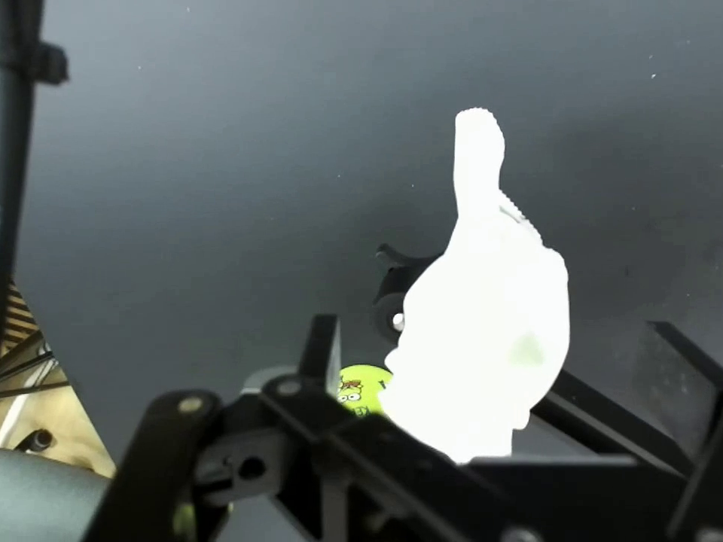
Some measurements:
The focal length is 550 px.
- pixel (409, 352) vs pixel (638, 239) nearer camera: Pixel (409, 352)
- pixel (612, 412) vs pixel (370, 176) nearer camera: Pixel (612, 412)
- pixel (281, 262) vs pixel (525, 169) nearer camera: Pixel (525, 169)
- depth at pixel (261, 178): 461 mm
- distance between pixel (612, 412) and pixel (409, 352): 103 mm
- pixel (638, 239) → pixel (525, 169) length: 108 mm
